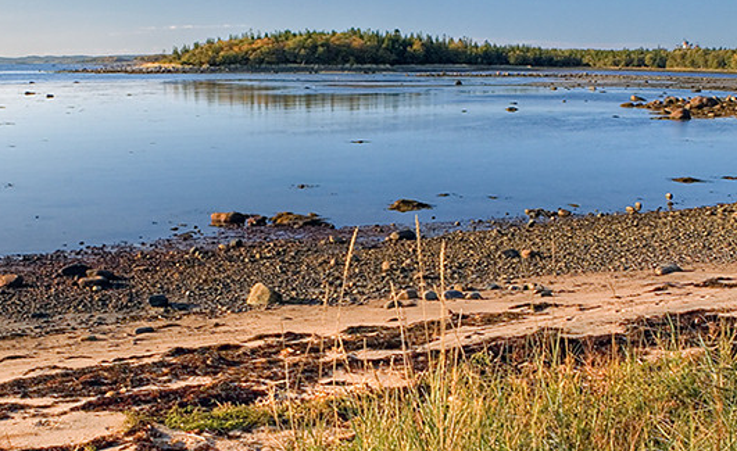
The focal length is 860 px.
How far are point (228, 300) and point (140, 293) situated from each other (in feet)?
4.01

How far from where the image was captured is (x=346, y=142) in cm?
3148

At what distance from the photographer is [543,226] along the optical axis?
51.9ft

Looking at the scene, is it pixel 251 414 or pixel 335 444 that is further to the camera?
pixel 251 414

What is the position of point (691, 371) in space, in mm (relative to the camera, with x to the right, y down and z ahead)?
(1988, 905, 5442)

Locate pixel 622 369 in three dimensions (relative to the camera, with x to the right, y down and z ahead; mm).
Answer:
(1535, 881, 5323)

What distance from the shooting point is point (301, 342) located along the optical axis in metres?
8.40

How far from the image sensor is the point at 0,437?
5425 mm

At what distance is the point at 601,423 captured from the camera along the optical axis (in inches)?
172

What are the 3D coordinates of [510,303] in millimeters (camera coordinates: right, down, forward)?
(1622, 905, 10062)

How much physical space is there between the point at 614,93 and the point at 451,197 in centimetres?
5714

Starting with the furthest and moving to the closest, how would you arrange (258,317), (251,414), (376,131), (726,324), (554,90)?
(554,90), (376,131), (258,317), (726,324), (251,414)

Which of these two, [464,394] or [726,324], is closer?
[464,394]

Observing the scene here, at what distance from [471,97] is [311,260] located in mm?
52638

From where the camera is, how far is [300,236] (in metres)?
15.2

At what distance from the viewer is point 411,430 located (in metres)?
3.97

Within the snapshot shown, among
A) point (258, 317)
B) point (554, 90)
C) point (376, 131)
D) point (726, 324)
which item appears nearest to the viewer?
point (726, 324)

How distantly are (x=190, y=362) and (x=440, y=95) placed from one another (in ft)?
199

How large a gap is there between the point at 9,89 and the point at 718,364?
249 ft

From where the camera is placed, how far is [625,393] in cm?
495

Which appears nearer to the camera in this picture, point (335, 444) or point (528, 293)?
point (335, 444)

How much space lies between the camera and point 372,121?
133 ft

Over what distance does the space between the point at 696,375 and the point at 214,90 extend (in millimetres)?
64519
